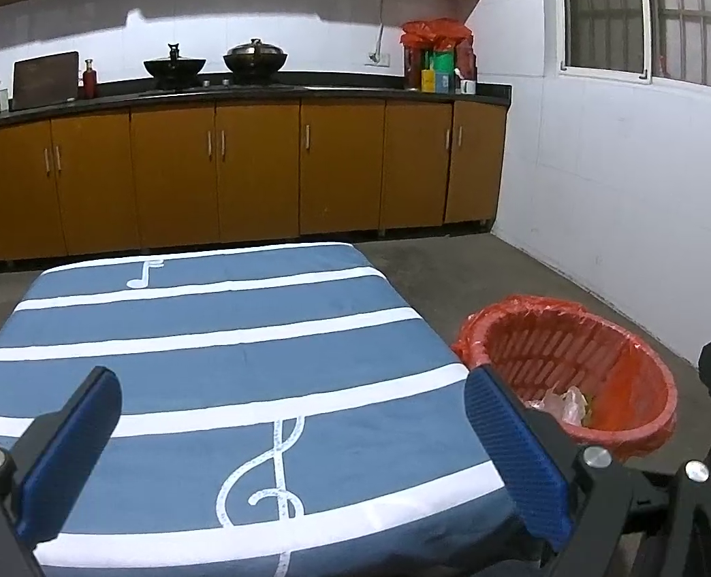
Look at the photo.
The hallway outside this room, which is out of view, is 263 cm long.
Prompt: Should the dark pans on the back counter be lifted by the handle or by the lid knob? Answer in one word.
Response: Handle

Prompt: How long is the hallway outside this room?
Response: 263 cm

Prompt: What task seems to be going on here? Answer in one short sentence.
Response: The gripper is held open over a cloth-covered table, perhaps about to tidy or smooth the cloth.

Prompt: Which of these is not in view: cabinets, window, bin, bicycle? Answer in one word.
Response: Bicycle

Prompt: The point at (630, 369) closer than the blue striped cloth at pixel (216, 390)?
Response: nope

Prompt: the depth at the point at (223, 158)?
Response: That's 171 centimeters.

